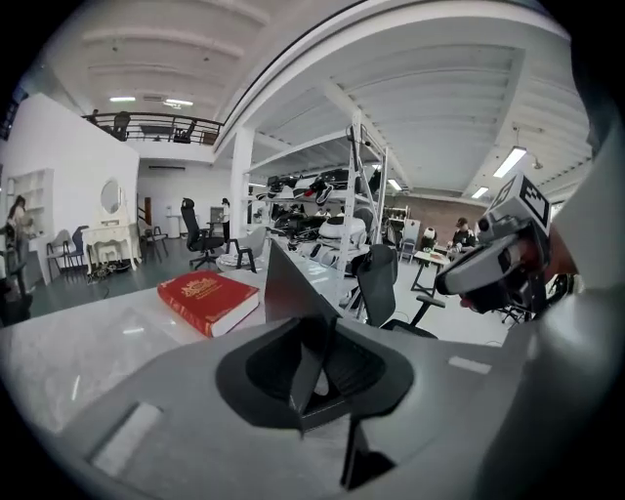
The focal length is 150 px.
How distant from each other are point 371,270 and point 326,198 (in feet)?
1.957

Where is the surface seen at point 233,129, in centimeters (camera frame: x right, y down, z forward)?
(-150.8, -230.1, 223.9)

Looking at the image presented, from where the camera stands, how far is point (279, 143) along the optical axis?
9.836ft

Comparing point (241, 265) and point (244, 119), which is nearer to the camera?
point (241, 265)

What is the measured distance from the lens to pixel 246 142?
2.082m

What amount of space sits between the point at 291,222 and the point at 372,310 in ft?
3.251

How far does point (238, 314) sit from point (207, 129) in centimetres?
603.2

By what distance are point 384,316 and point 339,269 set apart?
1.833 ft

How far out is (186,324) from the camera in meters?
0.270

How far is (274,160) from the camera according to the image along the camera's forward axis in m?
1.498

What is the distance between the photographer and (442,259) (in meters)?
2.309

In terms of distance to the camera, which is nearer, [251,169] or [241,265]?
[241,265]

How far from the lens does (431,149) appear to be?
2.161 metres

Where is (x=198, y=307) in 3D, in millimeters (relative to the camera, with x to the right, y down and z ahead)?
(-262, 142, 282)

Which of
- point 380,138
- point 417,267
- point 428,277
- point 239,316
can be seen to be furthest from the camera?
point 417,267

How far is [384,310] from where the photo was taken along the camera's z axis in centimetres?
105.3

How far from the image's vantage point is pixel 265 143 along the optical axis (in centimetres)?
277.7
